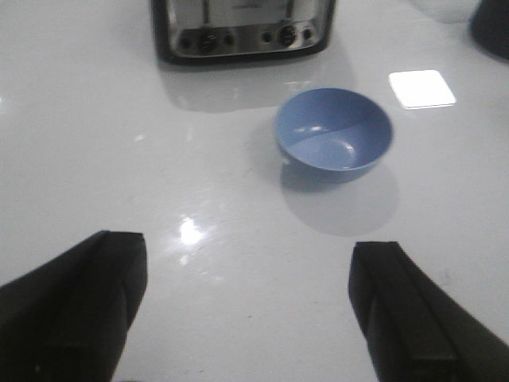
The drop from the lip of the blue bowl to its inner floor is 5.4 cm.
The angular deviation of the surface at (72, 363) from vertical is 64 degrees.
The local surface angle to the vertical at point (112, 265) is 59 degrees.
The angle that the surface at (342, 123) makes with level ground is 57 degrees.
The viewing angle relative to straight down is 37 degrees.
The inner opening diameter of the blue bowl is 13.0 cm.
